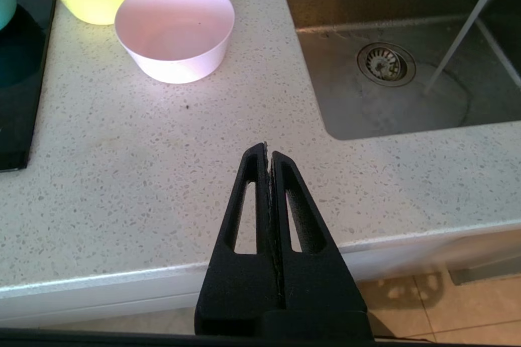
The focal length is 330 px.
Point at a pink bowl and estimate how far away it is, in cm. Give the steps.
Location: (175, 33)
Edges: (116, 34), (230, 34)
Apparent span = 230 - 116 = 114 px
Actual span ≈ 11.5 cm
Depth = focal length · actual span / apparent span = 330 · 11.5 / 114 = 33.3 cm
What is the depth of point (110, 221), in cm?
28.5
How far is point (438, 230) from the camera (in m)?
0.274
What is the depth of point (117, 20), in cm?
32.6
